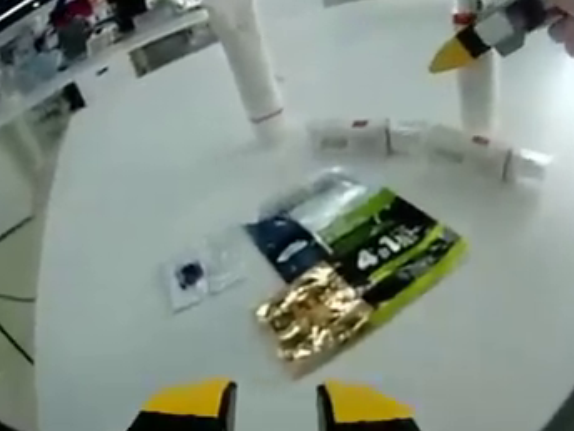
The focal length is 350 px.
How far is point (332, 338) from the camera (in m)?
0.206
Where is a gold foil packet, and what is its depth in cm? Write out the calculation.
Position in the image: (319, 313)
Opposite edges: (277, 344), (353, 287)
Apparent size = √((353 - 277)² + (344 - 287)²) = 95 px
Actual size ≈ 6.2 cm
Depth = focal length × actual size / apparent size = 350 × 6.2 / 95 = 22.8 cm
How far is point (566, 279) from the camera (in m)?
0.184
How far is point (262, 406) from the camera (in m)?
0.187
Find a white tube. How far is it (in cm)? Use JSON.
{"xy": [234, 15], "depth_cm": 31.7}
